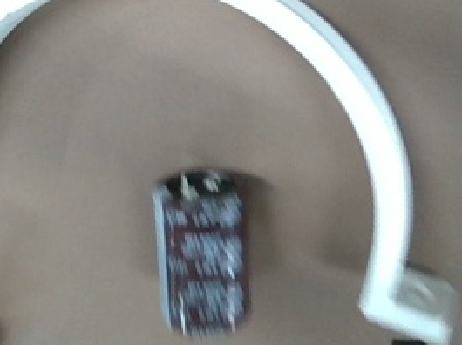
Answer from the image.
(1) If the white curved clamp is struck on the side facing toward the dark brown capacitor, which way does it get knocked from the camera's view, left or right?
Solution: right
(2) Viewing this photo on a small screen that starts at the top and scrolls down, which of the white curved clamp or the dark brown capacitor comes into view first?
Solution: the dark brown capacitor
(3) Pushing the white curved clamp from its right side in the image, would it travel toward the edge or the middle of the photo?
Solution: the middle
